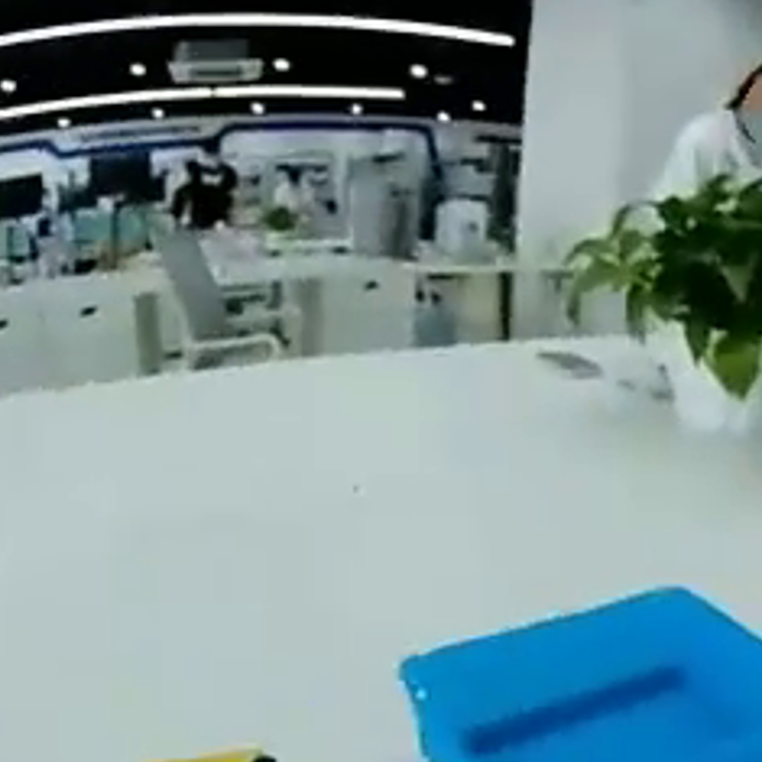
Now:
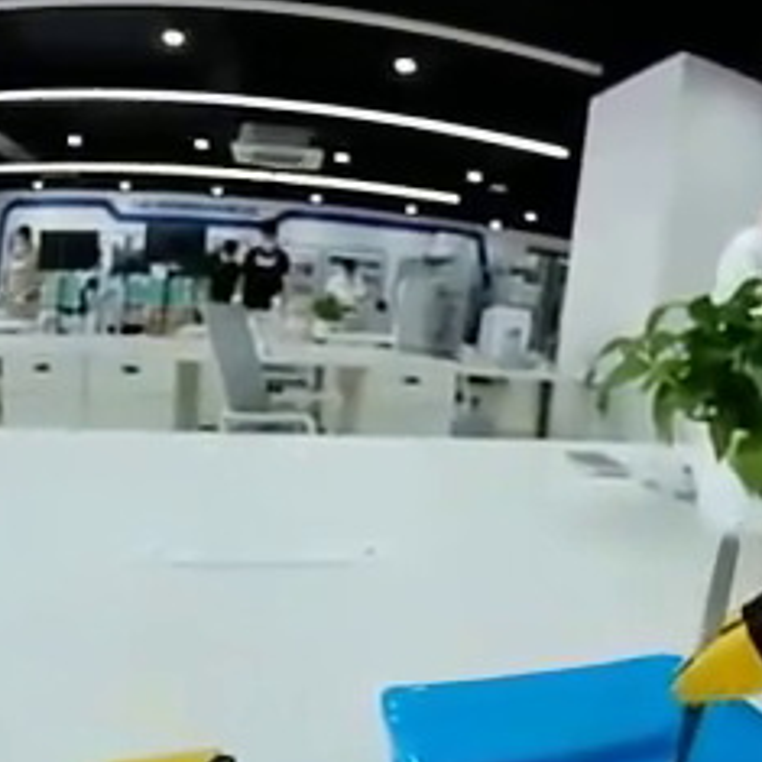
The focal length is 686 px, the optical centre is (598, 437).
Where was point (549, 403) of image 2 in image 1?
[511, 294]
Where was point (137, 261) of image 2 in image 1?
[83, 196]
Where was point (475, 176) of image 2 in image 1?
[419, 70]
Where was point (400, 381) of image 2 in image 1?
[359, 287]
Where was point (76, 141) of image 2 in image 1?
[9, 86]
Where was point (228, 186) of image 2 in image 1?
[168, 107]
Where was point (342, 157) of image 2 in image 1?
[281, 64]
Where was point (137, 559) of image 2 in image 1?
[126, 530]
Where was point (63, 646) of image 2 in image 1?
[70, 644]
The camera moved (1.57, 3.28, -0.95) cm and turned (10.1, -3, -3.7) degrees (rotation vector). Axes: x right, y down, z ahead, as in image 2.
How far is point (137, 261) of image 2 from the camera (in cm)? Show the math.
In image 1: (83, 196)
Lens distortion: too large to triangulate
Depth by eye ~ 414.3 cm
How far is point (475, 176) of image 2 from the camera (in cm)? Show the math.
In image 1: (419, 70)
Lens distortion: too large to triangulate
Depth by eye ~ 479.6 cm
